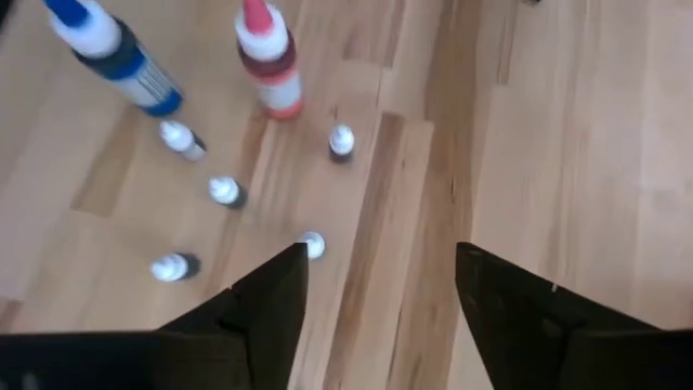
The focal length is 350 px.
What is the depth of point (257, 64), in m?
0.204
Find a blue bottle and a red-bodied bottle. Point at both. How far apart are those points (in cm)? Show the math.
Blue bottle: pixel (100, 38), depth ≈ 18.9 cm
Red-bodied bottle: pixel (265, 39), depth ≈ 18.9 cm
Gap across the image ≈ 9.1 cm
Depth gap = 18.9 − 18.9 = 0.0 cm
Straight-line distance = √(gap across the image² + depth gap²) = √(9.1² + 0.0²) = 9.1 cm
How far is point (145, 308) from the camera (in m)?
0.249
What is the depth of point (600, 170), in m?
0.289
